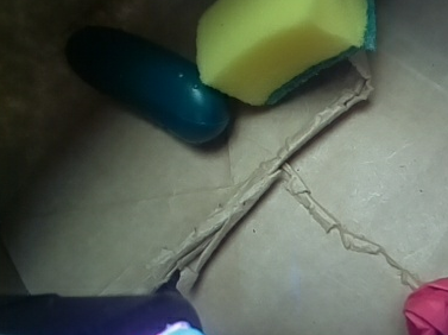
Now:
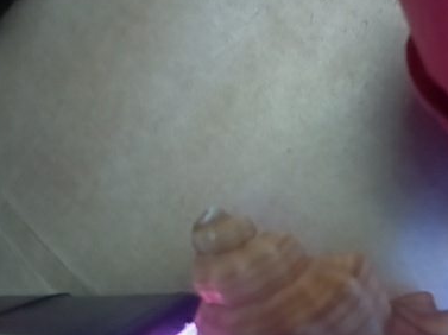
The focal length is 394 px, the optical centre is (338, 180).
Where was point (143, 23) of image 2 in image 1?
out of view
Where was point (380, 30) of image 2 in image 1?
out of view
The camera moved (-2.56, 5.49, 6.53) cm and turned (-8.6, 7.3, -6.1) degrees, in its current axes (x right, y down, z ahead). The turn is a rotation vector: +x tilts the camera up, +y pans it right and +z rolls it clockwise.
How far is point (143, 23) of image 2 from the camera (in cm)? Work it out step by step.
Same point in image 1: out of view, so can't triangulate
Depth ≈ 6.3 cm
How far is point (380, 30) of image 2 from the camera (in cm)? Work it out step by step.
Same point in image 1: out of view, so can't triangulate
Depth ≈ 6.5 cm
